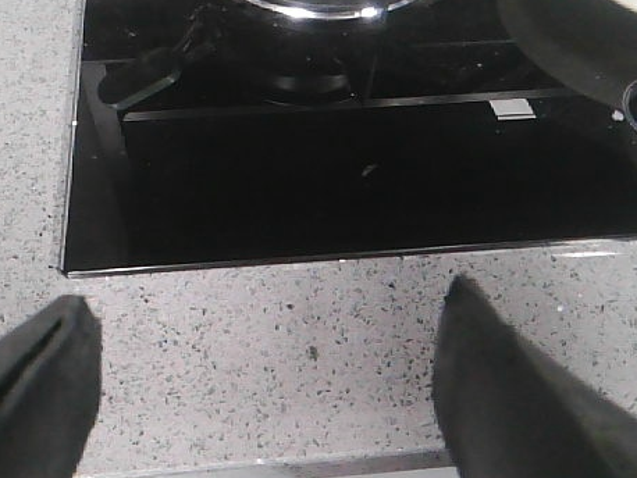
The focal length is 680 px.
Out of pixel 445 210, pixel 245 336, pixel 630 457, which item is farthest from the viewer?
pixel 445 210

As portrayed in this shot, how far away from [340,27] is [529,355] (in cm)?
32.5

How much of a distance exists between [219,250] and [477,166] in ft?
0.452

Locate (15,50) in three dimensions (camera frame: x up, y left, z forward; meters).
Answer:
(0.104, 0.168, 0.367)

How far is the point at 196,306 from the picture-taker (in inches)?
11.85

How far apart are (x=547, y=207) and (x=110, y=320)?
0.212m

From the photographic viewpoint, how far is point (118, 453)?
0.269 metres

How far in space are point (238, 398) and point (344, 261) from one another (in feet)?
0.257

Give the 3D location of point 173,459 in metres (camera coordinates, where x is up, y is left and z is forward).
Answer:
(-0.085, 0.057, 0.270)

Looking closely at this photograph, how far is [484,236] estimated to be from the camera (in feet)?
1.077

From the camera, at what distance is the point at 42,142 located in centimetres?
33.8

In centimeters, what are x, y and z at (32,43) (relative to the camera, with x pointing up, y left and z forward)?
(10.9, 16.0, 37.0)

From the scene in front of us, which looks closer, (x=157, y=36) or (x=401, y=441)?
(x=401, y=441)

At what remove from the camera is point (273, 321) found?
0.301 meters

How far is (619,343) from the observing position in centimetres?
31.0

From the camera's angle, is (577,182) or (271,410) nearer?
(271,410)

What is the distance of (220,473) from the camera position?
26.9cm

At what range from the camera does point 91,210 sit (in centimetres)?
31.9

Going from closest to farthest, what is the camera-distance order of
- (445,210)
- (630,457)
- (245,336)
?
(630,457)
(245,336)
(445,210)

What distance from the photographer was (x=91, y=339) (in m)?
0.108

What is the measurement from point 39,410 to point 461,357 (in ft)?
0.209

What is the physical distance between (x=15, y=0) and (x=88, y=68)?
0.073 metres

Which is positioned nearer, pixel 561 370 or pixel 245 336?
pixel 561 370
